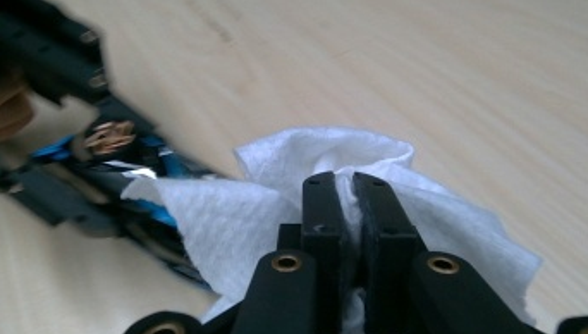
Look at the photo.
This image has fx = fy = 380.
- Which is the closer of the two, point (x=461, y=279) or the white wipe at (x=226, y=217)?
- Point (x=461, y=279)
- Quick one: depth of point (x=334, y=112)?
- Roughly 0.25 metres
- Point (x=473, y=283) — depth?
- Roughly 0.06 metres
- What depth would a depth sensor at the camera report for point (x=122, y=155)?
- Roughly 0.15 metres
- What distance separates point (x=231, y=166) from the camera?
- Roughly 0.23 metres
